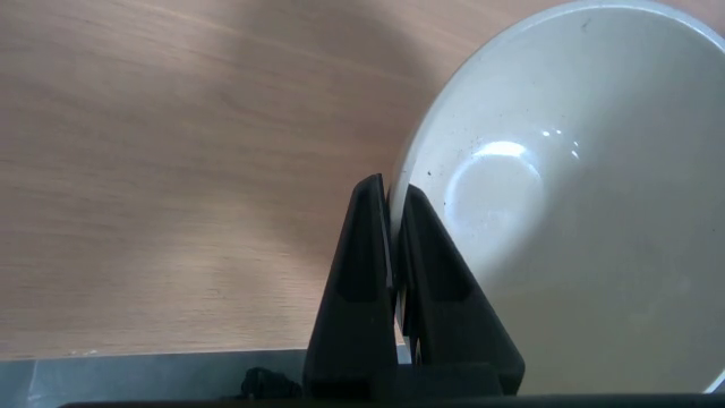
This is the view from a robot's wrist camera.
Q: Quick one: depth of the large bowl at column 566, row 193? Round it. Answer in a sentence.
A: The estimated depth of the large bowl at column 566, row 193 from the camera is 18cm.
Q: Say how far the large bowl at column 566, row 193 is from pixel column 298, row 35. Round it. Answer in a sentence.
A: Between the large bowl at column 566, row 193 and pixel column 298, row 35, the distance is 15cm.
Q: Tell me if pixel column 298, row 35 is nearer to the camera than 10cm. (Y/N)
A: N.
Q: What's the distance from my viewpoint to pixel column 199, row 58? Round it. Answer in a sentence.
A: Pixel column 199, row 58 is at a depth of 14cm.
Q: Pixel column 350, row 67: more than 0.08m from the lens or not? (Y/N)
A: Y.
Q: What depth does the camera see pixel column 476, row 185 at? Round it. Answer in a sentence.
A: Pixel column 476, row 185 lies at roughly 18cm from the camera.
